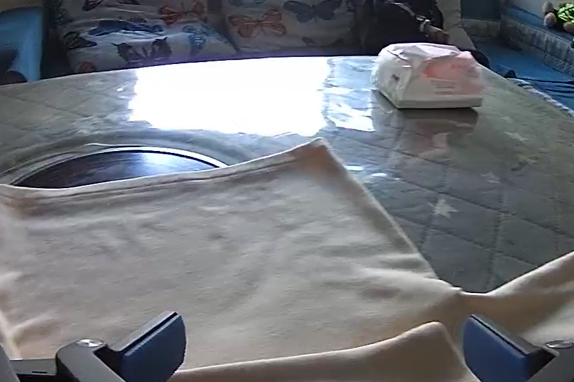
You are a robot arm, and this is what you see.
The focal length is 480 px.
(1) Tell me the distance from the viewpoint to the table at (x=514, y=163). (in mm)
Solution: 464 mm
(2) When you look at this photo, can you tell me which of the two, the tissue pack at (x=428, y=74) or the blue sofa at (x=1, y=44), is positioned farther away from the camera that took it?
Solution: the blue sofa
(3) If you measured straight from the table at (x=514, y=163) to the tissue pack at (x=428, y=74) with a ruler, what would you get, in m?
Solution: 0.150 m
